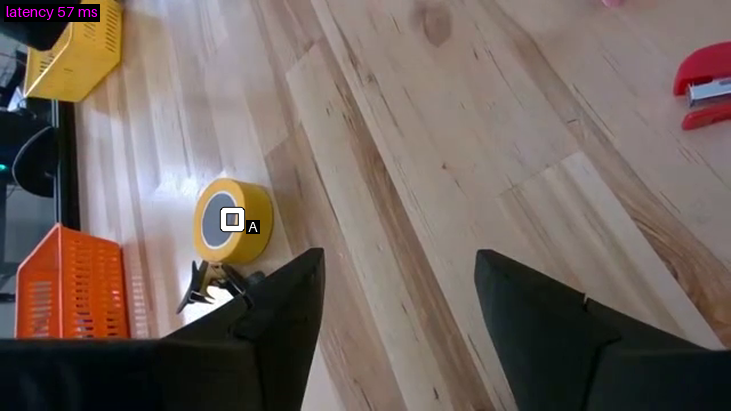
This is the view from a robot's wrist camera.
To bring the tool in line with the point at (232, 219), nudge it left.
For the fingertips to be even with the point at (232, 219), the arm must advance 0.141 m.
